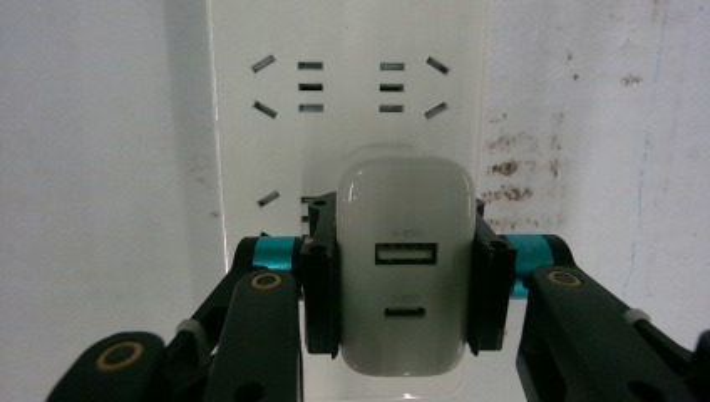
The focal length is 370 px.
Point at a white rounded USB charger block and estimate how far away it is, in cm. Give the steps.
Position in the image: (406, 275)
Edges: (405, 158), (405, 376)
Size in the image = 376 - 158 = 218 px
Real size ~ 5.2 cm
Distance = focal length * real size / size in the image = 370 * 5.2 / 218 = 8.8 cm
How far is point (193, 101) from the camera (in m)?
0.139
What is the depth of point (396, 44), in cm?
11.2
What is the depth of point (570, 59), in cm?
14.3
